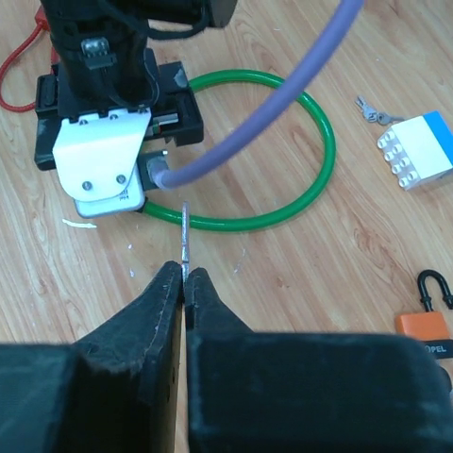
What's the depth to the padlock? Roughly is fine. 37 centimetres.
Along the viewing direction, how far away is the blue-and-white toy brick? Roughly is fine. Around 41 centimetres.
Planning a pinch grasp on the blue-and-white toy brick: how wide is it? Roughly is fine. My estimate is 7 centimetres.
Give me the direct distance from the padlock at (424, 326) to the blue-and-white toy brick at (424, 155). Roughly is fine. roughly 17 centimetres
